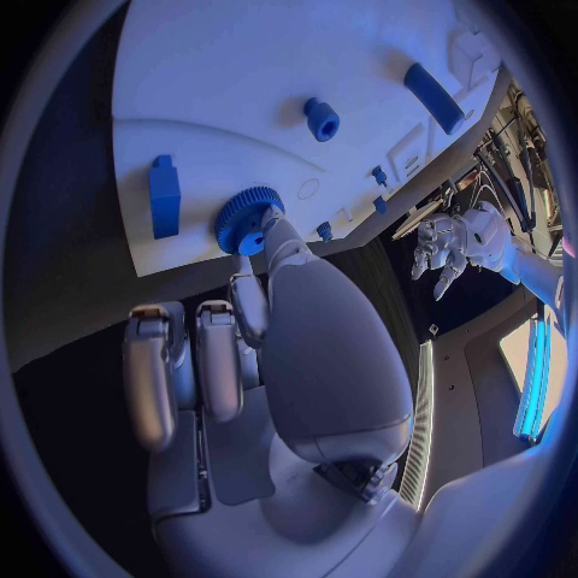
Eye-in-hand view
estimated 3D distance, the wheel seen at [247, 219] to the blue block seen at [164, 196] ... 7.3cm.
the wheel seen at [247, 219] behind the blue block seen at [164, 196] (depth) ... 7.0cm.
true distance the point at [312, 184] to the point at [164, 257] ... 13.8cm.
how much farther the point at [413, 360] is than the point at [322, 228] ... 149.7cm.
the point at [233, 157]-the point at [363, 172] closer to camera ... The point at [233, 157].
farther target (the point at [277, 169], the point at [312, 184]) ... The point at [312, 184].
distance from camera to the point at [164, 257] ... 11.0cm.
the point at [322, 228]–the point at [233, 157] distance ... 17.3cm.
